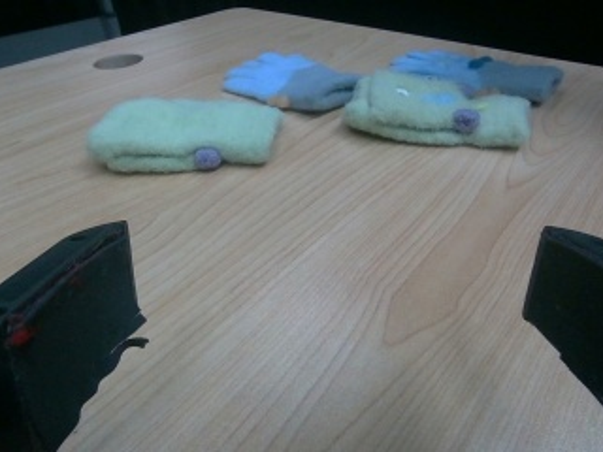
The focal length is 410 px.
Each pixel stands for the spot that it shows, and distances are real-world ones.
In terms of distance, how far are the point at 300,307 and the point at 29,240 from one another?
140 millimetres

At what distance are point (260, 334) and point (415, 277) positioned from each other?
0.070 meters

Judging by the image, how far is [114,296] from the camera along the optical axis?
0.266ft

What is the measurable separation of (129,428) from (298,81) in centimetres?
26.4

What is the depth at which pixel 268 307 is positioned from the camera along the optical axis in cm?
16.3

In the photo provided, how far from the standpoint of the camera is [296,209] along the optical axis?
21.4 cm

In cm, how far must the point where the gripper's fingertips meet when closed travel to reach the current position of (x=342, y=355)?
5.1

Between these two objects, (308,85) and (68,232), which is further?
(308,85)

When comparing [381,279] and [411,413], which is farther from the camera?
[381,279]

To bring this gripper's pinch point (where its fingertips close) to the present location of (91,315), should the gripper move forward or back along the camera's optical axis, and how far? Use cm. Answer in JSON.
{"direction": "back", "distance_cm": 4.0}

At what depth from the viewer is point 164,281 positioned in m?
0.175

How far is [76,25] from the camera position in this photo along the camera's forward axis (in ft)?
4.848

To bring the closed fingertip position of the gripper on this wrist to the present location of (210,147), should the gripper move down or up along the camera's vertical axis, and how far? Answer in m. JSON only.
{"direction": "up", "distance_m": 0.054}

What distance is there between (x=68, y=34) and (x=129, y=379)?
1709mm

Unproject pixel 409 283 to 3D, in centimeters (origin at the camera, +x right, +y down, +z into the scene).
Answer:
(4.5, 2.4, 17.3)

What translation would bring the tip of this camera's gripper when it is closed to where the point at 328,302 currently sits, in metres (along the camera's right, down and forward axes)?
(0.004, 0.023, 0.052)

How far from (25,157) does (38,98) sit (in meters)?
0.110

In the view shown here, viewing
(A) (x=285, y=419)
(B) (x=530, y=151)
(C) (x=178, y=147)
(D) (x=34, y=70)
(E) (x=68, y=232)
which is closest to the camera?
(A) (x=285, y=419)

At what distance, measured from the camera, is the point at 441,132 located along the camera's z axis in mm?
260

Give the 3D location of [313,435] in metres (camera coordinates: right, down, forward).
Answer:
(0.004, 0.064, 0.125)

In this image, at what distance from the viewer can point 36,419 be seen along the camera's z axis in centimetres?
6.1

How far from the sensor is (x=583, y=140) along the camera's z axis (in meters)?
0.268

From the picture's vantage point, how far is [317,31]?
19.13 inches

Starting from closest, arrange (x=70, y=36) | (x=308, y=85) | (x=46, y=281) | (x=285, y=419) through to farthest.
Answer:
(x=46, y=281) → (x=285, y=419) → (x=308, y=85) → (x=70, y=36)

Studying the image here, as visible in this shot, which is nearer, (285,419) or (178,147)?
(285,419)

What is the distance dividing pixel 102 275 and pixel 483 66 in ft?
1.154

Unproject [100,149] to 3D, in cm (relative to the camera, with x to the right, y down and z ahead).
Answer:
(-11.6, -4.4, 23.3)
